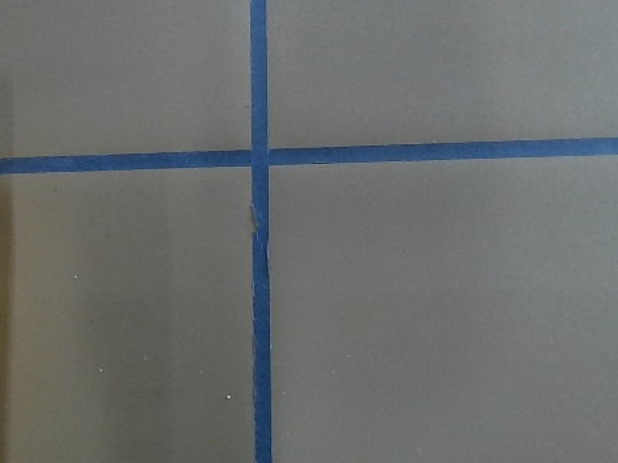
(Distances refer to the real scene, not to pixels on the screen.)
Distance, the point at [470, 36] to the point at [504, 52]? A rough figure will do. 2 centimetres.
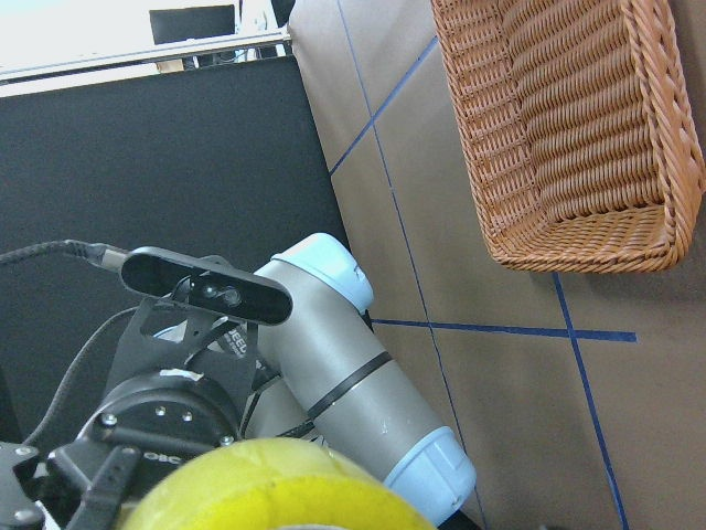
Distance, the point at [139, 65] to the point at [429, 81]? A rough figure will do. 87 centimetres.
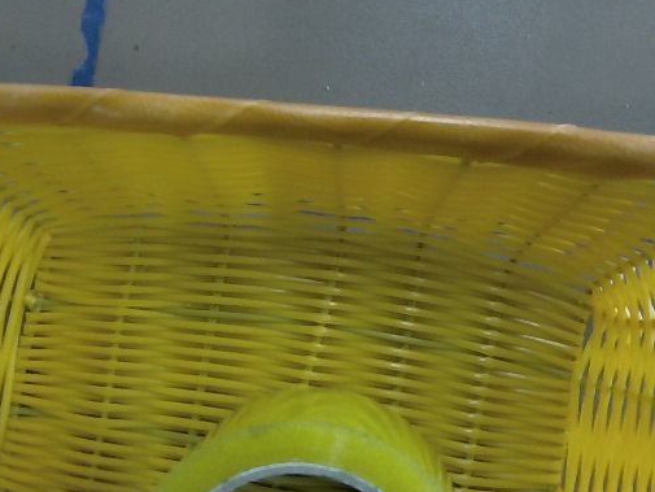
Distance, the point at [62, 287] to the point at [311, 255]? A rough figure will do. 10 centimetres.
